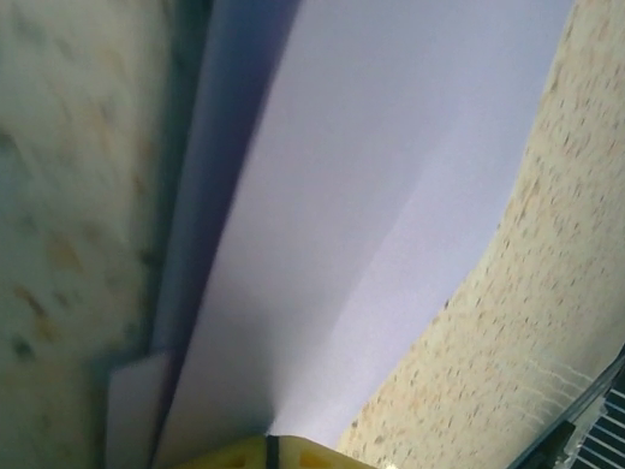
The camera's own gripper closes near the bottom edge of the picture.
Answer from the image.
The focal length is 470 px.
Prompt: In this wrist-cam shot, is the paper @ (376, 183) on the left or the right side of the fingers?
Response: Right.

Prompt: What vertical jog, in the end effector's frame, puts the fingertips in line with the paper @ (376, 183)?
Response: 5.2 centimeters up.

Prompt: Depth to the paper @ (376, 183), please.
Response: Roughly 8.1 centimeters.

